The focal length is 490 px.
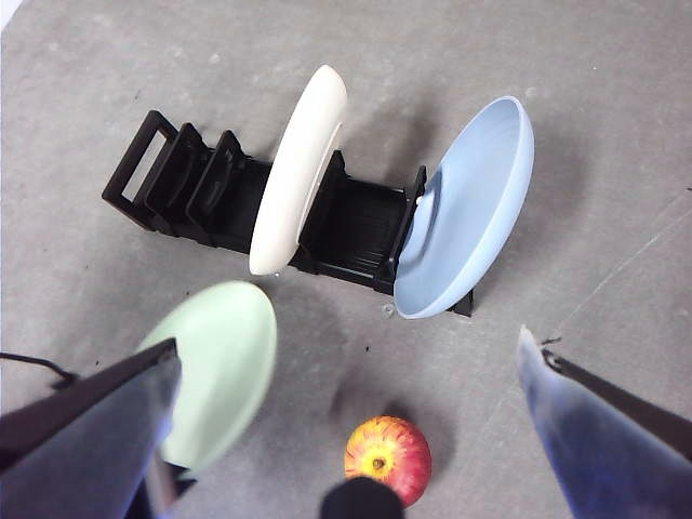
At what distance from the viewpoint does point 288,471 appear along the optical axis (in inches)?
2.89

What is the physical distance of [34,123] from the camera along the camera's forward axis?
69.5 cm

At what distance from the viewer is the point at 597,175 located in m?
0.496

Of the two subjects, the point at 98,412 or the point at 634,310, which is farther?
the point at 634,310

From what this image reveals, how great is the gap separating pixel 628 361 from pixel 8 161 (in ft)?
2.602

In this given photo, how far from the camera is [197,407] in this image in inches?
19.16

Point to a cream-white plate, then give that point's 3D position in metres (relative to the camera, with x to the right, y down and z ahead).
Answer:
[297, 168], at (-0.042, -0.067, 0.362)

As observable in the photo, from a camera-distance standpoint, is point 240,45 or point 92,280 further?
point 240,45

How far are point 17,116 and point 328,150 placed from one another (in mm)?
576

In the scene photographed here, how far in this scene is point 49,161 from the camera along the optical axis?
0.661 metres

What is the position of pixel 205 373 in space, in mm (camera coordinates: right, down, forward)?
(-152, 118, 500)

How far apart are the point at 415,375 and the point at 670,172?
32.0 cm

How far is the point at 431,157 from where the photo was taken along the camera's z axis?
1.795 ft

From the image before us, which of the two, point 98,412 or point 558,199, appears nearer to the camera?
point 98,412

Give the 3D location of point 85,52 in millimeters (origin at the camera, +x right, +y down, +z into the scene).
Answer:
(-402, -308, 732)

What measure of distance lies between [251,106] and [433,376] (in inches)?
16.08

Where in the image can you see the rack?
(195,184)

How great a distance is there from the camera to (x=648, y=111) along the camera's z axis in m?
0.510

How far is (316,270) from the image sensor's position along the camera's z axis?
514 millimetres
